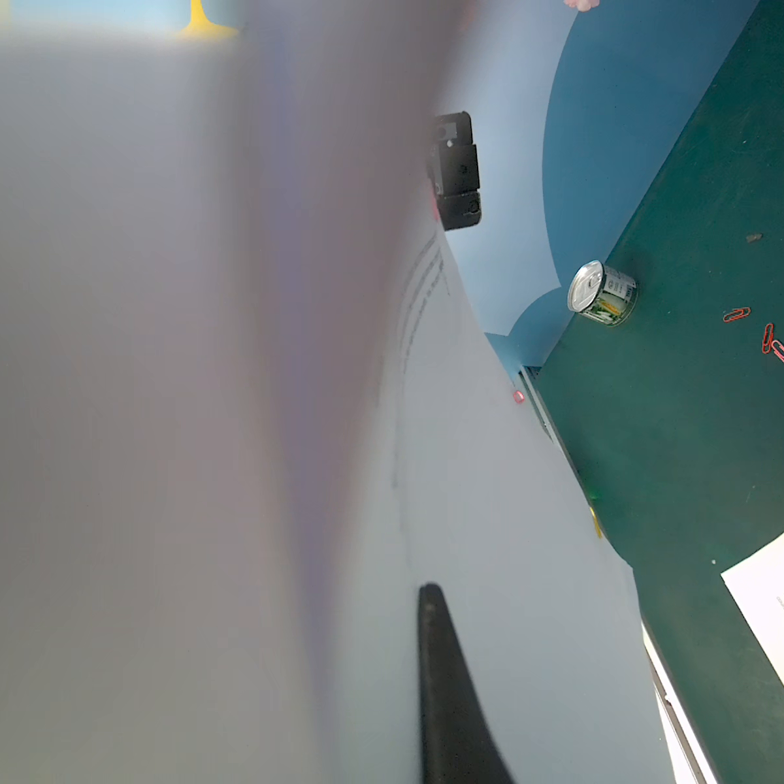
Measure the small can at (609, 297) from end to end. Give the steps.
Actual size ≈ 9.3 cm
Endpoints: (573, 279), (632, 309)
Size in the image = √((632 − 573)² + (309 − 279)²) = 66 px
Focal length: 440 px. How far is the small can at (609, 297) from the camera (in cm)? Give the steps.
Depth = focal length × actual size ÷ size in the image = 440 × 9.3 ÷ 66 = 62.0 cm
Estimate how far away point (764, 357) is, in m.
0.423
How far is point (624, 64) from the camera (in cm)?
63.7
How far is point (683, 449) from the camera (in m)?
0.479
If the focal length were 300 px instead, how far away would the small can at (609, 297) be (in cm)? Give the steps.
Depth = focal length × actual size ÷ size in the image = 300 × 9.3 ÷ 66 = 42.3 cm
